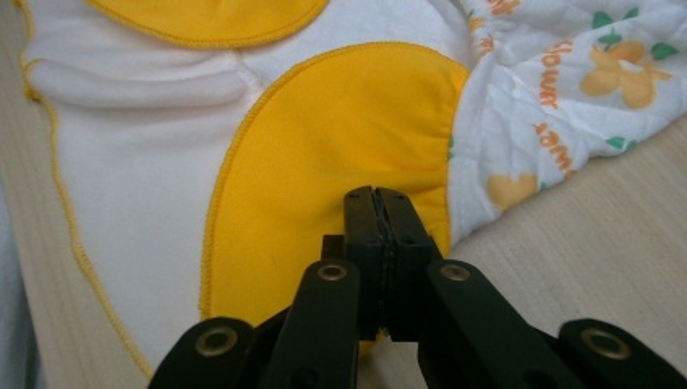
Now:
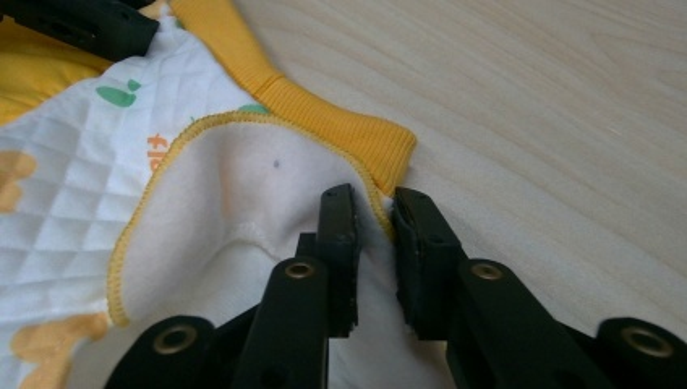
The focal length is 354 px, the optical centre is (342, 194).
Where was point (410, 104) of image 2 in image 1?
out of view
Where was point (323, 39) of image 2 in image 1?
out of view
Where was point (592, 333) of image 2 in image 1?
on the gripper
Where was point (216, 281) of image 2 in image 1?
out of view
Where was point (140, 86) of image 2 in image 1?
out of view
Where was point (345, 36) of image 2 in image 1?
out of view
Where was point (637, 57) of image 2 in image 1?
out of view
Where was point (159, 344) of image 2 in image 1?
on the gripper
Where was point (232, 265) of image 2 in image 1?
out of view
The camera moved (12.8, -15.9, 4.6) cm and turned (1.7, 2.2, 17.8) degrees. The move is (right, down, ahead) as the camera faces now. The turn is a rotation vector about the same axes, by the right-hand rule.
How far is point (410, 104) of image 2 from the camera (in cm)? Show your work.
Same point in image 1: out of view, so can't triangulate
Depth ≈ 13.2 cm
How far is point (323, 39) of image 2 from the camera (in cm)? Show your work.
Same point in image 1: out of view, so can't triangulate
Depth ≈ 14.7 cm
